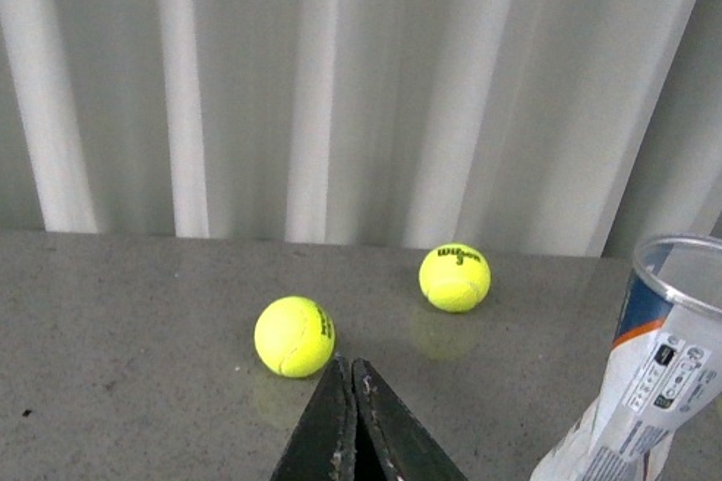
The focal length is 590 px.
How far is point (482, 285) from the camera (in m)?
0.58
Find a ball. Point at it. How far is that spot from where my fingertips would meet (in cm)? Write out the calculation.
Where the fingertips would meet: pixel (337, 382), depth ≈ 10.2 cm
Ball: pixel (295, 332), depth ≈ 47.3 cm
Forward = object depth - fingertip depth = 47.3 - 10.2 = 37.1 cm
Right of the fingertips ≈ -0.2 cm
Down from the fingertips ≈ 3.7 cm
Straight-line distance = √(forward² + right² + down²) = √(37.1² + (-0.2)² + 3.7²) = 37.3 cm
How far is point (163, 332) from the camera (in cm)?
54.5
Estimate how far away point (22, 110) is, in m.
0.62
